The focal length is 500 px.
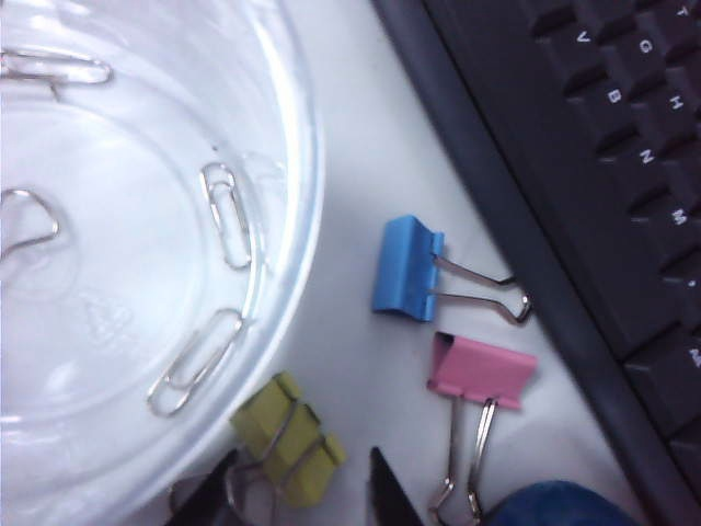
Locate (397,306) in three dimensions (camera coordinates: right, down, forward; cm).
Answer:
(1.0, 1.1, 12.4)

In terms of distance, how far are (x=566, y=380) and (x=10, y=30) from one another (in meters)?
0.172

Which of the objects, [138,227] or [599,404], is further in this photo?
[599,404]

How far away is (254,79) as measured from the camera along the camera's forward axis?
0.135 meters

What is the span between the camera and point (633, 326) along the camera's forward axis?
0.437 feet

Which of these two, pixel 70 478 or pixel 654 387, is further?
pixel 654 387

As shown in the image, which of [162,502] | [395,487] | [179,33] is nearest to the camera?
[395,487]

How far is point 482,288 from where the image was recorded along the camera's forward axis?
0.144 m

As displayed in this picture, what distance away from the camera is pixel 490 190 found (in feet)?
0.459

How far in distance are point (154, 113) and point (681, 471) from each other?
164 millimetres

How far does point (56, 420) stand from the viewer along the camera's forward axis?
10.4 cm

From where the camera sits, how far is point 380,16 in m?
0.147

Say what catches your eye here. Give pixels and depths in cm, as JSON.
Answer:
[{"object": "pink clip", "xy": [482, 374], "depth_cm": 13.2}, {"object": "keyboard", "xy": [592, 164], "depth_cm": 13.8}, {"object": "blue clip", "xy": [408, 281], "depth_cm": 12.8}, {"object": "yellow clip", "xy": [287, 439], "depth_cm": 11.1}, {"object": "box wall", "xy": [297, 219], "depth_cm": 13.1}]

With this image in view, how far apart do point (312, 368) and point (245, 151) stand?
58mm

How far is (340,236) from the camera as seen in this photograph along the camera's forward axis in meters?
0.134

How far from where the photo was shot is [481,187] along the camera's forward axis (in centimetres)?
14.1

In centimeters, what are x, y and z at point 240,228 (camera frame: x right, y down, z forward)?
(-2.9, -0.8, 12.5)

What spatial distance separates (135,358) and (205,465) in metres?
0.028
